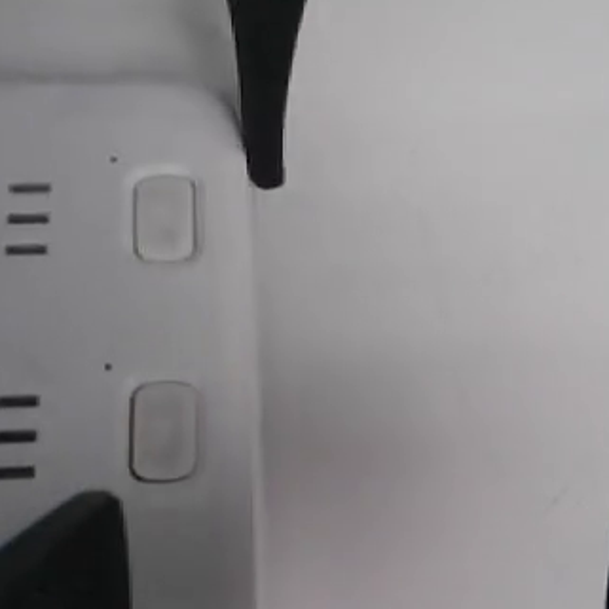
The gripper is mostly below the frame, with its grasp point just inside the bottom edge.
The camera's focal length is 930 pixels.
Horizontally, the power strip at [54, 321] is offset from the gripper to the left.
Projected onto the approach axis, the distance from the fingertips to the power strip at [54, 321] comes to 5.7 centimetres.
